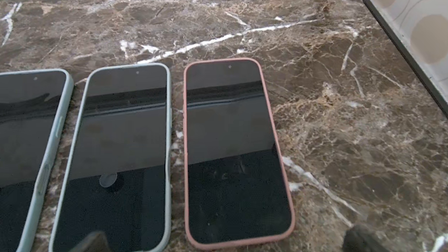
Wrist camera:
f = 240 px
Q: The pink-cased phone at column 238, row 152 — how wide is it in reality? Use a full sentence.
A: Measured across, the pink-cased phone at column 238, row 152 comes to 72 mm.
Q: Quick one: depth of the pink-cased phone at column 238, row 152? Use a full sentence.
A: In camera coordinates, the pink-cased phone at column 238, row 152 has a depth of 184 mm.
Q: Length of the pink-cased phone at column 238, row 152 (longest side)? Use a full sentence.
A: The span of the pink-cased phone at column 238, row 152 along its longest direction is 148 mm.
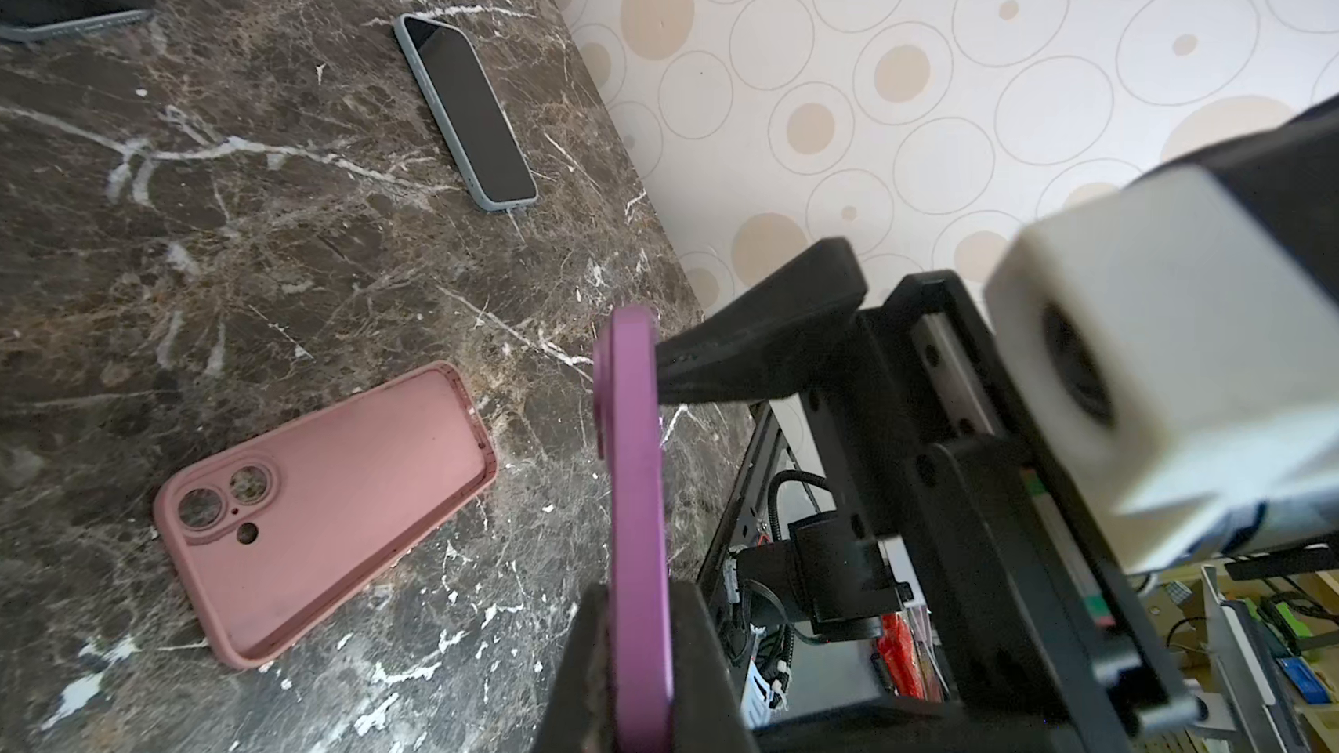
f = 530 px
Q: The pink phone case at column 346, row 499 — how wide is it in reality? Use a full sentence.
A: Measured across, the pink phone case at column 346, row 499 comes to 76 mm.
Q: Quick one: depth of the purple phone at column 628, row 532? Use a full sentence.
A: In camera coordinates, the purple phone at column 628, row 532 has a depth of 76 mm.
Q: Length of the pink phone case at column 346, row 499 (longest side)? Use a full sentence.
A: The span of the pink phone case at column 346, row 499 along its longest direction is 152 mm.
